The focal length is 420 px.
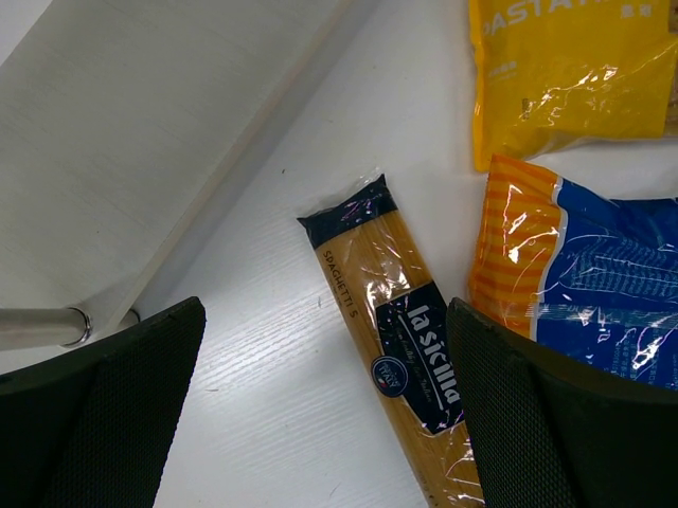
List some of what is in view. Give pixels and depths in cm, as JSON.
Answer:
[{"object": "spaghetti packet", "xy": [396, 339], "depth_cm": 32.0}]

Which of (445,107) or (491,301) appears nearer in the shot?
(491,301)

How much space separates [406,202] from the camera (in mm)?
365

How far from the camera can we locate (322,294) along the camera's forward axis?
0.358 meters

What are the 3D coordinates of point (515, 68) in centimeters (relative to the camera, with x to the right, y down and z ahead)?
(14.2, -15.3, 33.1)

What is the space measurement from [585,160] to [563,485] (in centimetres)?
36.1

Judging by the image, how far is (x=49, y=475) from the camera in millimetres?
71

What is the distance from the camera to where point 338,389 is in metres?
0.345

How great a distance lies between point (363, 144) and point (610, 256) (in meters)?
0.214

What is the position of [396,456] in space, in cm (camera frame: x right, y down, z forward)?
(4.7, 16.1, 33.5)

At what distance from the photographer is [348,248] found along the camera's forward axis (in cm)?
33.5

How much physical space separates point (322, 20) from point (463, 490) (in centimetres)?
37.1

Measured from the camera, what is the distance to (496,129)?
0.342m

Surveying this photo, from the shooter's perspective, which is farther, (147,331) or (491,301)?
(491,301)

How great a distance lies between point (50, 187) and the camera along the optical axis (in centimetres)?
31.3

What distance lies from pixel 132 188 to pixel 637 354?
0.381 m

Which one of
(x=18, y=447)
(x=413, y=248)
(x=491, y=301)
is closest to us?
(x=18, y=447)

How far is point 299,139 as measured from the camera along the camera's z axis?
0.380 metres
